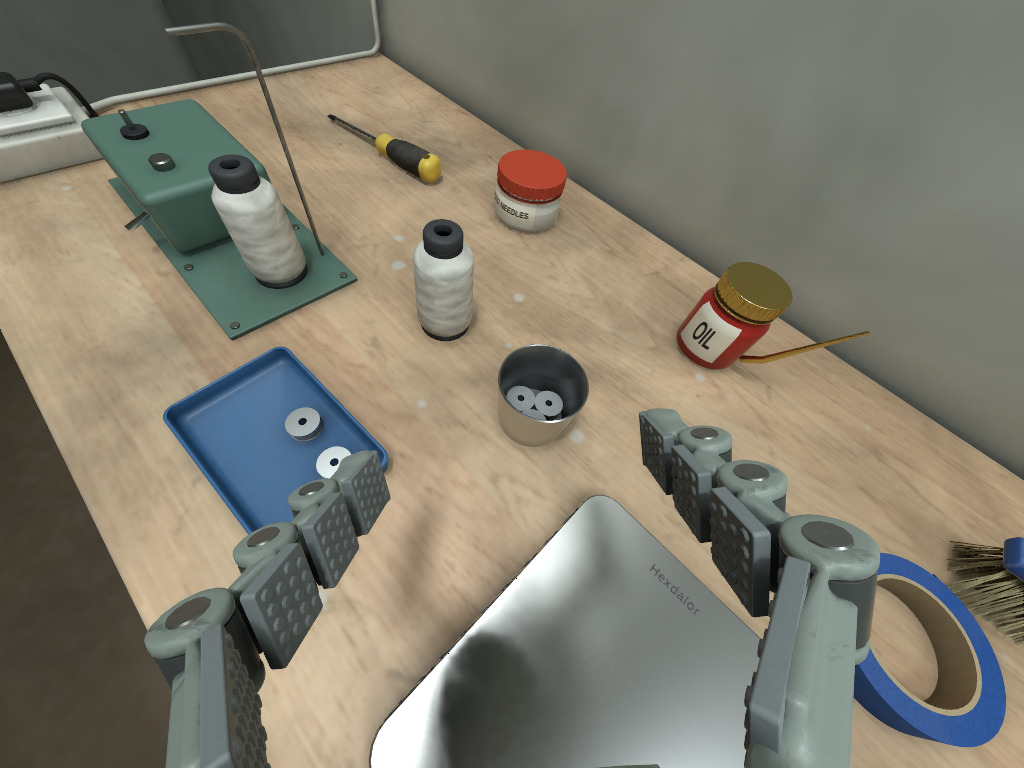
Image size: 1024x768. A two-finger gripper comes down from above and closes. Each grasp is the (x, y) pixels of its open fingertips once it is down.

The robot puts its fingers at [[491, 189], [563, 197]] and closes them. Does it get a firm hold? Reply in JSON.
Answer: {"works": true}

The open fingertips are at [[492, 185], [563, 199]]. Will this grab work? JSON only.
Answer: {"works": true}

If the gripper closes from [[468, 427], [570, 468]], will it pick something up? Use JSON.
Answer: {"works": false, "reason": "slips"}

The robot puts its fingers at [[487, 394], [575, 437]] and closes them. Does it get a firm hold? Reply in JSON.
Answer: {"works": true}

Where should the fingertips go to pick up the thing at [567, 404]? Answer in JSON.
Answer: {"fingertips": [[484, 397], [578, 432]]}

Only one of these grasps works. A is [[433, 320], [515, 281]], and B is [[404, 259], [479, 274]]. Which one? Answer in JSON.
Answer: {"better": "B", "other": "misses"}

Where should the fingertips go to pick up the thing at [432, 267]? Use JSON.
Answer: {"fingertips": [[409, 277], [477, 255]]}

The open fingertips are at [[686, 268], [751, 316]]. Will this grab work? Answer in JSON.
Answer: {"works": false, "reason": "finger_hits_object"}

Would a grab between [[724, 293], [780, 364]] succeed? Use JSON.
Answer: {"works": false, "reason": "finger_hits_object"}

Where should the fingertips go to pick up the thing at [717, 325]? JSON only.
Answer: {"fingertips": [[712, 277], [761, 344]]}

